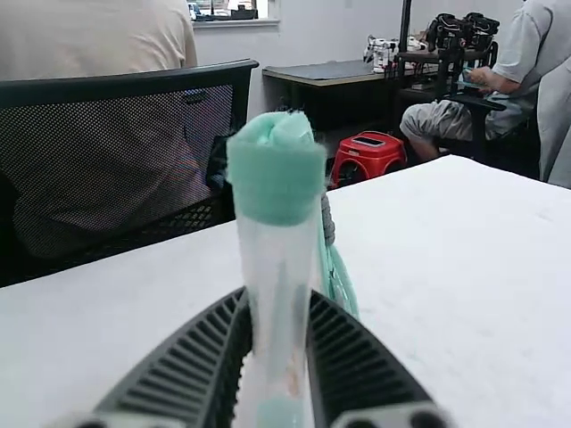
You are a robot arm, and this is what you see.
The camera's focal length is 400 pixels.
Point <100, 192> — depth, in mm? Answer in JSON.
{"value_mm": 718}
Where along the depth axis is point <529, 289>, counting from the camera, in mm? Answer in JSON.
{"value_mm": 422}
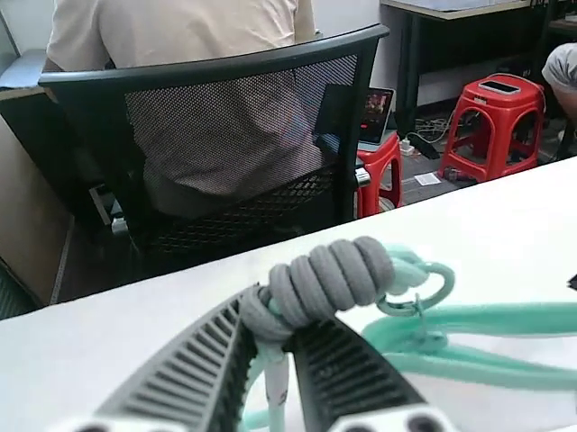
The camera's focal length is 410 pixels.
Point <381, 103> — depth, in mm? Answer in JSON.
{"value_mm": 1533}
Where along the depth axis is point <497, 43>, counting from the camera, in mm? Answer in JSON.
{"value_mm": 2479}
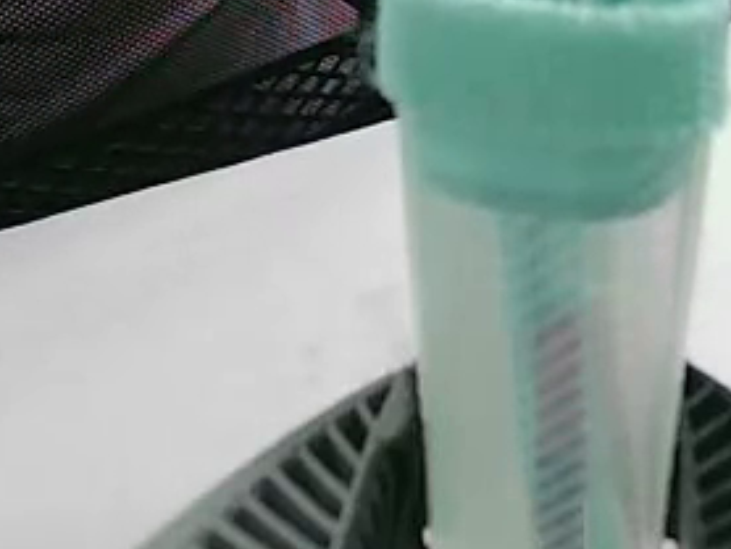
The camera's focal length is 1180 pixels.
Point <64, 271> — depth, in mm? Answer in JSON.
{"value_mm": 497}
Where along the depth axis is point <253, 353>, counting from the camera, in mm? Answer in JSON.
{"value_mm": 432}
